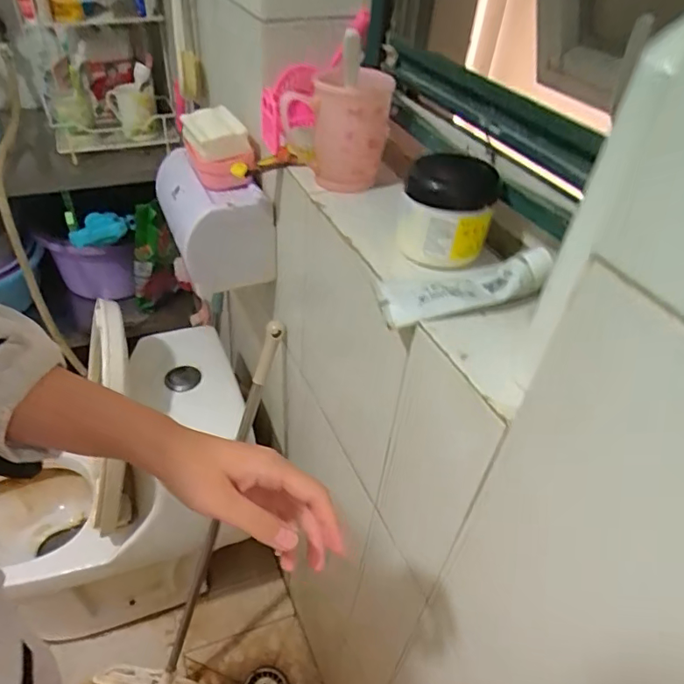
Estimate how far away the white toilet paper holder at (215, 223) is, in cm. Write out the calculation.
Opposite edges: (182, 147), (237, 289)
Real size ≈ 22.0 cm
Apparent size = √((237 - 182)² + (289 - 147)²) = 152 px
Focal length ≈ 520 px
Depth = focal length × real size / apparent size = 520 × 22.0 / 152 = 75.3 cm
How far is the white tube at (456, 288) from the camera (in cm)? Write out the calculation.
Opposite edges: (381, 307), (552, 267)
Real size ≈ 14.7 cm
Apparent size = √((552 - 381)² + (307 - 267)²) = 176 px
Depth = focal length × real size / apparent size = 520 × 14.7 / 176 = 43.4 cm
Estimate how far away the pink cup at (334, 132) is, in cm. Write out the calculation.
Opposite edges: (337, 69), (337, 192)
Real size ≈ 13.1 cm
Apparent size = 192 - 69 = 123 px
Depth = focal length × real size / apparent size = 520 × 13.1 / 123 = 55.4 cm
